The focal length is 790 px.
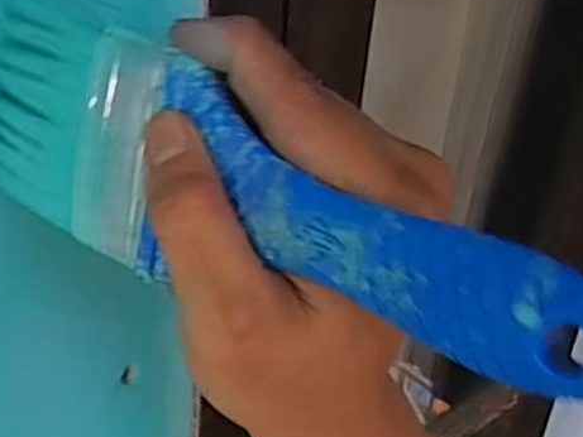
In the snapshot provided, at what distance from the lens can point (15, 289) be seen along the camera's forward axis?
0.291 meters

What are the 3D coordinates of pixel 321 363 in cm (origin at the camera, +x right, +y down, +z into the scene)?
(0.8, 3.7, 20.0)

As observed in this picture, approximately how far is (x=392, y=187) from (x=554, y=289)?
0.169 ft

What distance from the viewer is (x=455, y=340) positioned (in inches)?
6.45

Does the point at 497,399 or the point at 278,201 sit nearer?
the point at 278,201

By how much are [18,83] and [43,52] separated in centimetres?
1.7

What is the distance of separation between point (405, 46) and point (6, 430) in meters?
0.372

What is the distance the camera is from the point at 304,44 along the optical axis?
36.3cm

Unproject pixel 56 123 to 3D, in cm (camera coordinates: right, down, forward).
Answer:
(-7.2, -2.9, 24.3)

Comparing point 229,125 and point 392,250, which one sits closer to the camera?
point 392,250

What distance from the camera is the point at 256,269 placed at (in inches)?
7.61

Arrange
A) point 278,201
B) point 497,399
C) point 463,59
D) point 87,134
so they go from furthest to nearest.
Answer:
point 497,399 → point 463,59 → point 87,134 → point 278,201

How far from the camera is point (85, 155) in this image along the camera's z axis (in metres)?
0.234

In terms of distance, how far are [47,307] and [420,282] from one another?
0.184m

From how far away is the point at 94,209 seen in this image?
0.770 ft

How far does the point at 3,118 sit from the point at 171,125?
8.4 centimetres

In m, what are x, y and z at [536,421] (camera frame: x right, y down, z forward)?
(0.253, 0.209, 0.802)

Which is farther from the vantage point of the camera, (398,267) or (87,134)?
(87,134)

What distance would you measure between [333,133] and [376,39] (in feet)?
1.234

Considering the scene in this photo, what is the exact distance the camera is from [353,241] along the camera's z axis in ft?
0.593

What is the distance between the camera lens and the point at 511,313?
153 millimetres

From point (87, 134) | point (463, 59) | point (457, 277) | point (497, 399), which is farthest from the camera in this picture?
point (497, 399)

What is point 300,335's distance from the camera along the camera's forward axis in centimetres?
19.4
